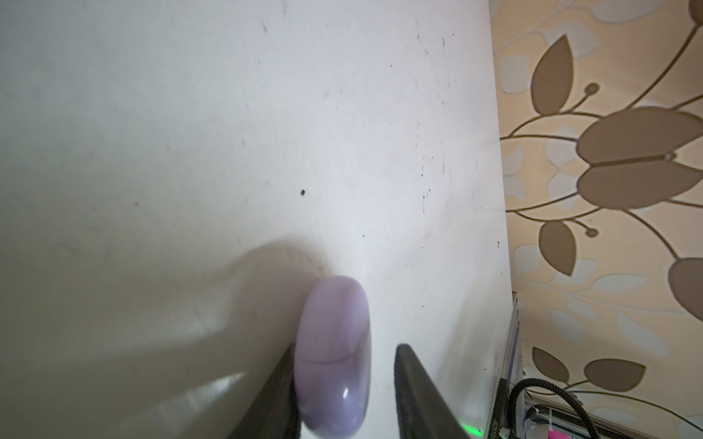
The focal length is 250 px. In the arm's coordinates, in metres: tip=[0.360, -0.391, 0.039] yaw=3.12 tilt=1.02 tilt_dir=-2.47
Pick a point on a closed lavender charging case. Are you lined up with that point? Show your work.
Closed lavender charging case: pixel (331, 354)
Where the gripper would land if it went straight down: (320, 346)
Gap right in the picture ≈ -0.021 m, ignoring height (the point only appears right of the landing spot because of the viewpoint)
Gap up in the picture ≈ 0.010 m, ignoring height (the point only appears below the landing spot because of the viewpoint)
Picture right, in the arm's axes = (cos(yaw), sin(yaw)) = (cos(3.12), sin(3.12)) = (-1.000, 0.022)
Picture up, in the arm's axes = (-sin(yaw), cos(yaw)) = (-0.022, -1.000)
Move = gap right · picture right + gap up · picture up = -0.021 · (-1.000, 0.022) + 0.010 · (-0.022, -1.000) = (0.021, -0.010) m
New position = tip + move = (0.360, -0.391) + (0.021, -0.010) = (0.381, -0.401) m
Distance to move = √(0.021² + (-0.010)²) = 0.023 m
Lined up (within 0.02 m)? 0.023 ≥ 0.02, so no
